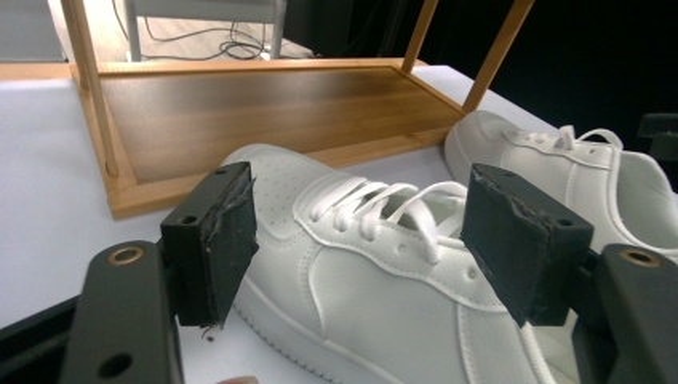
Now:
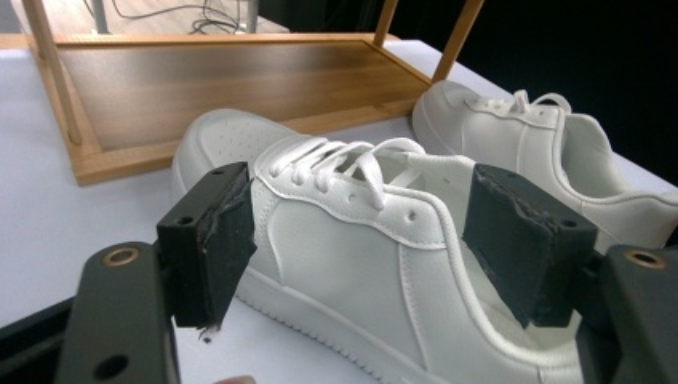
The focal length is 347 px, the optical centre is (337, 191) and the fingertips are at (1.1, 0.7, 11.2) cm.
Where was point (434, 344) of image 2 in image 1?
out of view
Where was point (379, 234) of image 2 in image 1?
[434, 291]
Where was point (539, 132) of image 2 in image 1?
[591, 171]
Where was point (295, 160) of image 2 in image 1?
[335, 203]
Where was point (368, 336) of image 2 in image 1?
out of view
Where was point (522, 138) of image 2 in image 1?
[570, 177]
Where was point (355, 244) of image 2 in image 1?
[406, 299]
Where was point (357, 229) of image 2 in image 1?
[408, 284]
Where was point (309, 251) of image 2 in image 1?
[353, 303]
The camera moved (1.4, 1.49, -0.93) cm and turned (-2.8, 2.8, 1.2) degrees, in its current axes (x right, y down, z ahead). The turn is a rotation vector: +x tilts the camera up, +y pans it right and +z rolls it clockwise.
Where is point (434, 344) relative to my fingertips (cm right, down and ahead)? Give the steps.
Same point in image 1: out of view, so can't triangulate
Depth ≈ 15.1 cm
Right of the camera = (x − centre x) × depth ÷ focal length = (434 − 337) × 15.1 ÷ 347 = 4.2 cm
Down from the camera = (y − centre y) × depth ÷ focal length = (344 − 191) × 15.1 ÷ 347 = 6.7 cm
From the fingertips = (right, down, depth) − fingertips = (4.2, 6.7, 15.1) − (1.1, 0.7, 11.2) = (3.1, 6.0, 3.9) cm
If I closed now, would that point be between the fingertips? no
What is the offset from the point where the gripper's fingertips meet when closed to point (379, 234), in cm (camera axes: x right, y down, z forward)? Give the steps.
Same point in image 1: (434, 291)
Lens distortion: small
Without the rotation = (434, 291) rotated by (2.8, -2.8, -1.2) degrees = (417, 270)
Parallax in x = 417 − 379 = 38 px
Pixels from centre = 417 − 337 = 80 px
Depth = (focal length × move right − pixels from centre × move ahead) ÷ parallax = (347 × 1.4 − 80 × (-0.93)) ÷ 38 = (485.8 − (-74.4)) ÷ 38 = 560.2 ÷ 38 = 14.7 cm
Right of the camera = (x − centre x) × depth ÷ focal length = (379 − 337) × 14.7 ÷ 347 = 1.8 cm
Down from the camera = (y − centre y) × depth ÷ focal length = (234 − 191) × 14.7 ÷ 347 = 1.8 cm
From the fingertips = (right, down, depth) − fingertips = (1.8, 1.8, 14.7) − (1.1, 0.7, 11.2) = (0.7, 1.1, 3.5) cm
If I closed now, would that point be between the fingertips? no
